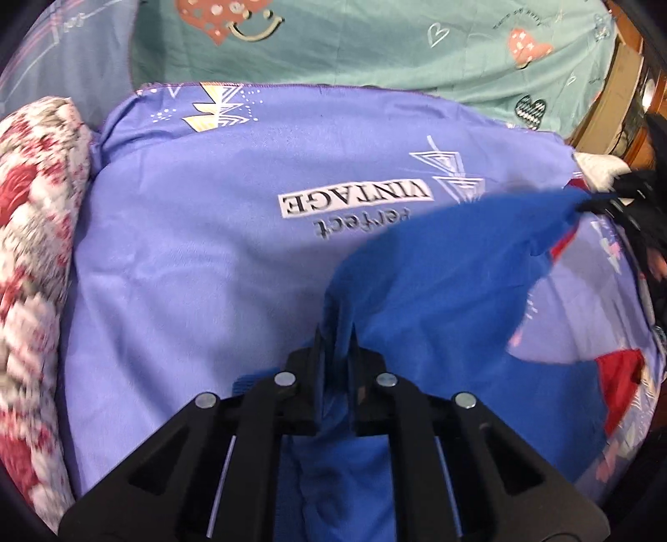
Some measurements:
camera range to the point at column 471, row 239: 198 millimetres
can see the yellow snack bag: NO
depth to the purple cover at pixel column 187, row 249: 214 millimetres
